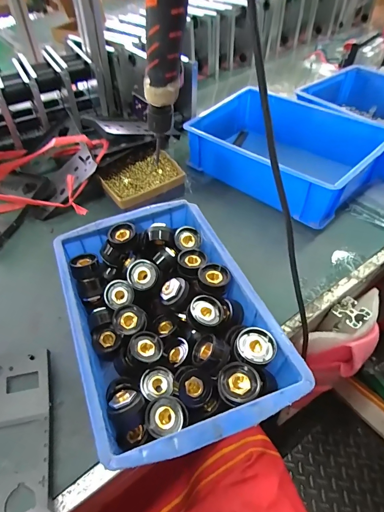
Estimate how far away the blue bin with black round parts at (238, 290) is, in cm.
38.7
